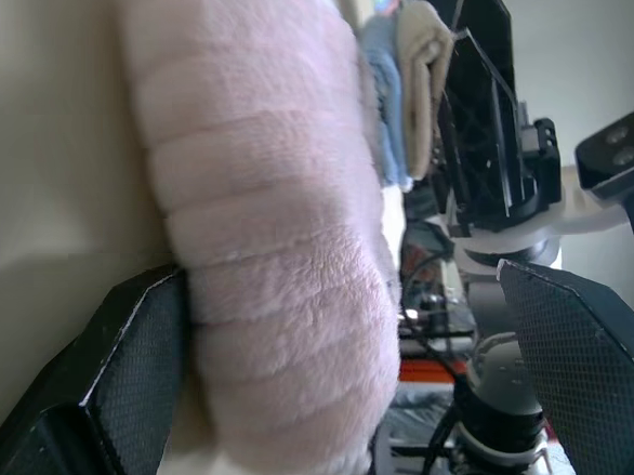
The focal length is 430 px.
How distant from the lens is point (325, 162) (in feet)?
0.27

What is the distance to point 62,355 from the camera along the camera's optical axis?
6.3 centimetres

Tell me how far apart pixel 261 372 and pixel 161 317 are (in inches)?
0.88

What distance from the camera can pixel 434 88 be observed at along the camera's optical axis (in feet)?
1.31

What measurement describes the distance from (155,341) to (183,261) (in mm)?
17

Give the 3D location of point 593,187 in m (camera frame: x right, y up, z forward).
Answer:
(0.112, 0.020, 0.174)

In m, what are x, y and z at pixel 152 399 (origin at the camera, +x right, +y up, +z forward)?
(-0.027, -0.027, 0.070)

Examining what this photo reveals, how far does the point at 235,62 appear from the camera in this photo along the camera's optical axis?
7.7cm

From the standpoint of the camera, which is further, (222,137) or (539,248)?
(539,248)

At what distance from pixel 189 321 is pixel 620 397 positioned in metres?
0.07

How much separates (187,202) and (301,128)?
0.03m

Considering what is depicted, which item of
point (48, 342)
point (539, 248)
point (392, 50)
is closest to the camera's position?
point (48, 342)

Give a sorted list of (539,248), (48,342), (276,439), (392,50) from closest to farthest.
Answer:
(48,342) < (276,439) < (539,248) < (392,50)

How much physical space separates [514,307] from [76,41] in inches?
3.94

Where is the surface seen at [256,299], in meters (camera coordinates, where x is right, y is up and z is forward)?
(-0.011, -0.012, 0.081)

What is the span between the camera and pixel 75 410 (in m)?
0.06

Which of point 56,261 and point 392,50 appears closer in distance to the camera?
point 56,261

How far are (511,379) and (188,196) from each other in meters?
0.25

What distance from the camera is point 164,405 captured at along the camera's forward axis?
0.07 metres

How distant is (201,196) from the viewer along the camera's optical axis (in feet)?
0.26

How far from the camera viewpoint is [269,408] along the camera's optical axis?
0.09m

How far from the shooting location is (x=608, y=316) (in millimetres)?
68

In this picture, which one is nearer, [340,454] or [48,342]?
[48,342]
